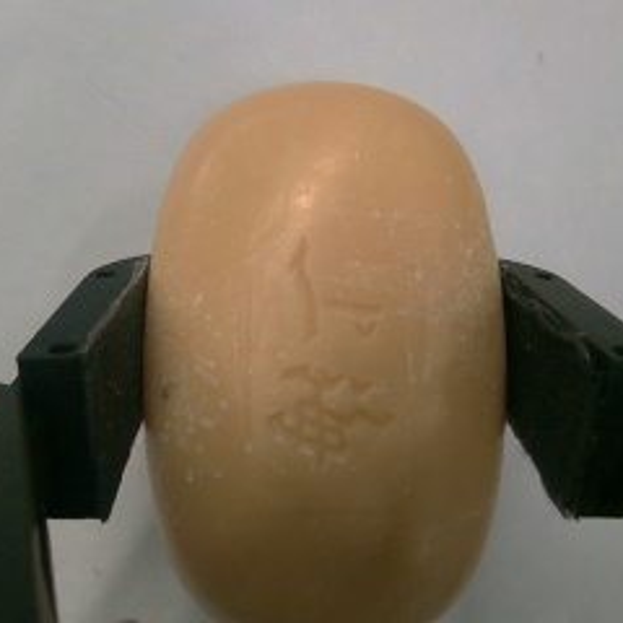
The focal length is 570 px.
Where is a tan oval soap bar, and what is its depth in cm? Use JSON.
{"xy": [325, 330], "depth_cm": 7.9}
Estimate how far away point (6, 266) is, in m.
0.137
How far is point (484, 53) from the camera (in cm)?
14.6
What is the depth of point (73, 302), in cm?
8.6
